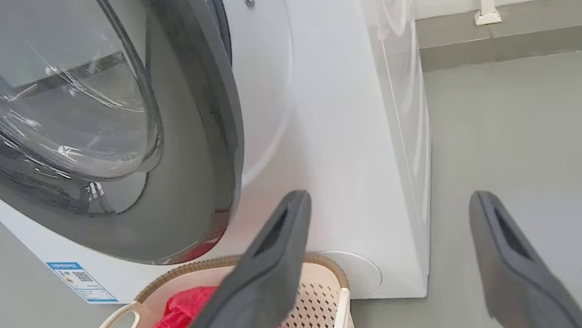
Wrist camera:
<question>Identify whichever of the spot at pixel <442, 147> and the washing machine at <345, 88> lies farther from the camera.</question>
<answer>The spot at pixel <442, 147> is the farther one.</answer>
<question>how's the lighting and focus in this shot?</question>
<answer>It's bright and evenly lit, though the image looks a bit soft.</answer>
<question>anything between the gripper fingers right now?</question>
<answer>no, they're open and empty</answer>
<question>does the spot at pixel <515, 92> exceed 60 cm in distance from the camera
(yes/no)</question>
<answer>Yes</answer>
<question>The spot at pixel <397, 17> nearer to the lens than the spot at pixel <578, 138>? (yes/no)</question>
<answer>Yes</answer>
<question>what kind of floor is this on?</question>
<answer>a plain, smooth grey floor</answer>
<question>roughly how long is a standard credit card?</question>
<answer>about 8.5 cm</answer>
